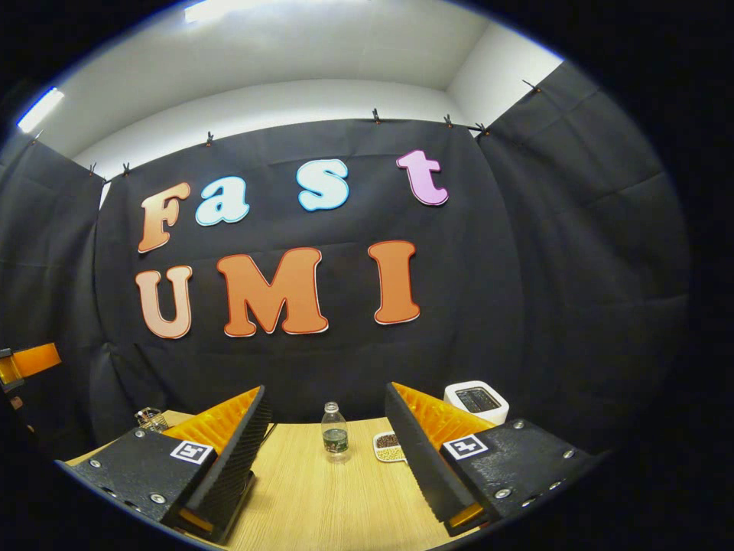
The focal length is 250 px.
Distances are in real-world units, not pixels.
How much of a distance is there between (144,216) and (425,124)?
4.547ft

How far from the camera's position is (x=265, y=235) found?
76.2 cm

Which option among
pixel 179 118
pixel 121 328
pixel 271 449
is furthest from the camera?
pixel 179 118

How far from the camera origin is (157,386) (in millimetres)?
642

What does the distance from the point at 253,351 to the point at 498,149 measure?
4.877 feet

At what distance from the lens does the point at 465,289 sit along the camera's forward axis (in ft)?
2.770

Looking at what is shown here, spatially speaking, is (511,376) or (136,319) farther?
(511,376)

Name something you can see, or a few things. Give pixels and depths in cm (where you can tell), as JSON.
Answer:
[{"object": "white appliance", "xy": [476, 399], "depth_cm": 45.7}, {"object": "small water bottle", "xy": [333, 431]}]

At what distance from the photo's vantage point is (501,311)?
2.802ft

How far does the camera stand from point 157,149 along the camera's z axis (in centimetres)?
71.8

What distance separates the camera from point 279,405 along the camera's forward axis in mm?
695

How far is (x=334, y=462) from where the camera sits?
1.382 ft

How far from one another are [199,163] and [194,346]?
0.842m

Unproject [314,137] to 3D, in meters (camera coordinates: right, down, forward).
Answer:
(-0.190, -0.660, 0.861)

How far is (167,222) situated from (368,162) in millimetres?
842

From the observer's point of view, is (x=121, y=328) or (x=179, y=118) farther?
(x=179, y=118)

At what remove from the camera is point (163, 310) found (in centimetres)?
65.3

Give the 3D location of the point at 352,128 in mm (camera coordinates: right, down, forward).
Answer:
(-32, -739, 905)
